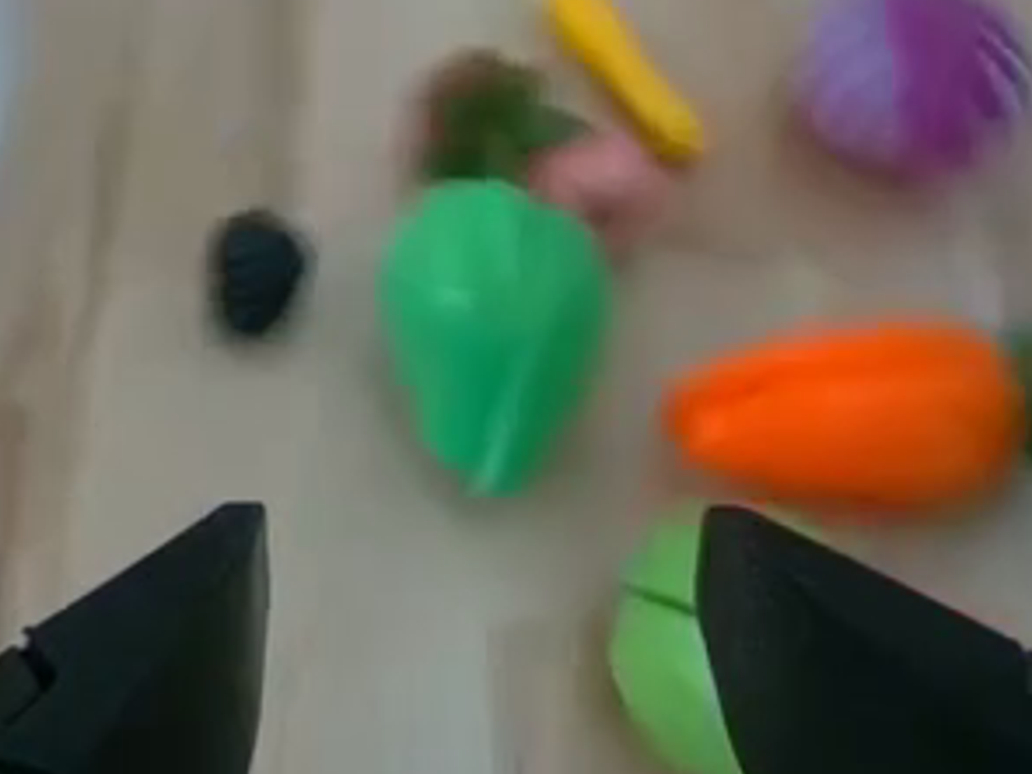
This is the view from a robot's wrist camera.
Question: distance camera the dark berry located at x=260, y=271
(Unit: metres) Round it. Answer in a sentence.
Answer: From the viewpoint of this photo, the dark berry located at x=260, y=271 is 0.25 m away.

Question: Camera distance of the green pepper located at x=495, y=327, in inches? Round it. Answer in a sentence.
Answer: Seen from the camera, the green pepper located at x=495, y=327 lies at a depth of 9 in.

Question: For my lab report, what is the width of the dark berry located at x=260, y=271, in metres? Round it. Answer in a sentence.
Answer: Width-wise, the dark berry located at x=260, y=271 comes in at 0.02 m.

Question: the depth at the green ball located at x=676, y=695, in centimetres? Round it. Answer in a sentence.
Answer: The camera is separated from the green ball located at x=676, y=695 by 20 cm.

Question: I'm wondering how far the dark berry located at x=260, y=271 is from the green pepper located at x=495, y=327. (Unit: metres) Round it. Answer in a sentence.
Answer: The direct distance between the green pepper located at x=495, y=327 and the dark berry located at x=260, y=271 works out to 0.06 m.

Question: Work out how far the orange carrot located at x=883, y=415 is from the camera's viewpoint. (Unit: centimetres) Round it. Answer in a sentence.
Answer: The orange carrot located at x=883, y=415 sits 23 cm from the camera.

